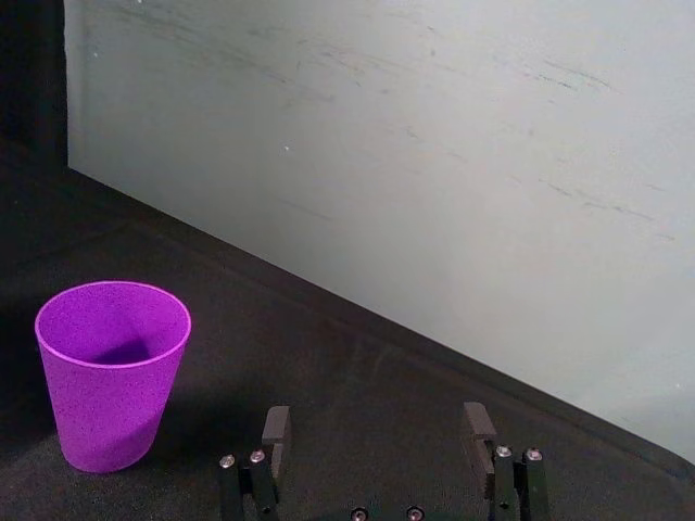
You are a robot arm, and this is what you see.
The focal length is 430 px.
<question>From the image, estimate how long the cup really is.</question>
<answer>Taking its longest dimension, the cup measures about 9.8 cm.</answer>
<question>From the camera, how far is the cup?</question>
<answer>The camera is separated from the cup by 23.6 cm.</answer>
